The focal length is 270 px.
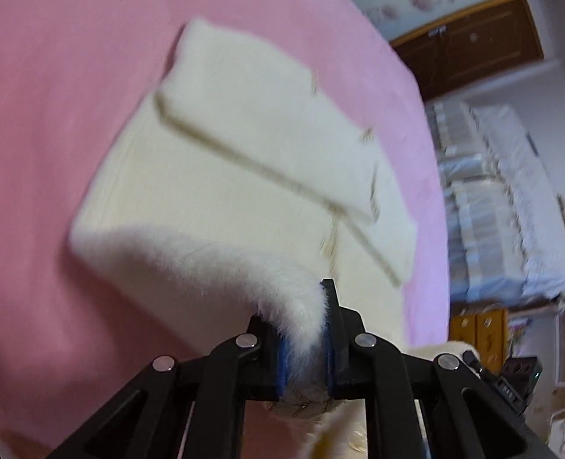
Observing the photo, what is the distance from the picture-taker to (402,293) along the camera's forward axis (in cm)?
49.1

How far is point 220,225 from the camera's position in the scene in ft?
0.81

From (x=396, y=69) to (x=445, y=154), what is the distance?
71.5 cm

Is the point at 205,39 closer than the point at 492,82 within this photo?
Yes

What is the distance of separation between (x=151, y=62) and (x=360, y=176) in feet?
1.24

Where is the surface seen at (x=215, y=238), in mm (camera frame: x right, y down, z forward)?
(-60, 9, 240)

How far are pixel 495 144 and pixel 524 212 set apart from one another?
55.8 centimetres

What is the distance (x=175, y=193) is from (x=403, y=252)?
1.523ft

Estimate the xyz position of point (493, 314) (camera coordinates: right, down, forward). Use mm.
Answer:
(1065, 450, 1014)

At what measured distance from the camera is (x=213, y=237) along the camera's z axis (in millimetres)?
238

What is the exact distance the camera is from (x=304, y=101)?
15.43 inches

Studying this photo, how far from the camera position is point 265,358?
0.235 ft

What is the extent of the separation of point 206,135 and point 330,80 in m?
0.37

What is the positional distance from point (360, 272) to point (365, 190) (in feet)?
0.49

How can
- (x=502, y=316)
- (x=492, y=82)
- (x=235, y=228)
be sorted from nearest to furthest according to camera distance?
(x=235, y=228) → (x=502, y=316) → (x=492, y=82)

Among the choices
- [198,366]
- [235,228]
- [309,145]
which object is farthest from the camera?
[309,145]

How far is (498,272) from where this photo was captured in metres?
1.01

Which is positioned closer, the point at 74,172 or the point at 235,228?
the point at 74,172

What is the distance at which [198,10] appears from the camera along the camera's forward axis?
0.29 m

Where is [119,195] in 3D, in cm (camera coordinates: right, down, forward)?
(-12.7, -2.5, 18.2)

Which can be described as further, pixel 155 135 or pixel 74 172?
pixel 155 135

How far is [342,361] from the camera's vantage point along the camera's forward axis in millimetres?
69

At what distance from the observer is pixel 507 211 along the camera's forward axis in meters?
1.11
